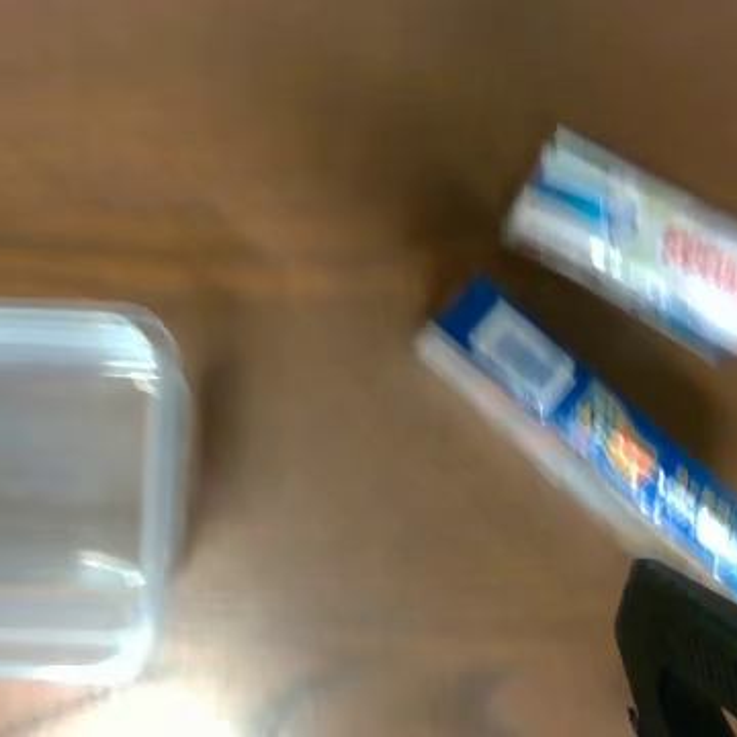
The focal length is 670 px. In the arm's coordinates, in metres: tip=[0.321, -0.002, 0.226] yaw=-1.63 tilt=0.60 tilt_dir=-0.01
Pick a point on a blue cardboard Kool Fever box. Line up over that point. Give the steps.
Blue cardboard Kool Fever box: at (611, 459)
Going straight down, the gripper lands at: (308, 516)
Gap right in the picture ≈ 0.103 m
Gap up in the picture ≈ 0.025 m
Picture right, in the arm's axes = (cos(yaw), sin(yaw)) = (cos(-1.63), sin(-1.63)) = (-0.059, -0.998)
Picture up, in the arm's axes = (-sin(yaw), cos(yaw)) = (0.998, -0.059)
Move = gap right × picture right + gap up × picture up = 0.103 × (-0.059, -0.998) + 0.025 × (0.998, -0.059) = (0.019, -0.104) m
Target = tip + move = (0.321, -0.002) + (0.019, -0.104) = (0.340, -0.106) m
Distance to move = √(0.019² + (-0.104)²) = 0.106 m
Lined up before the move (within 0.02 m)? 0.106 ≥ 0.02, so no
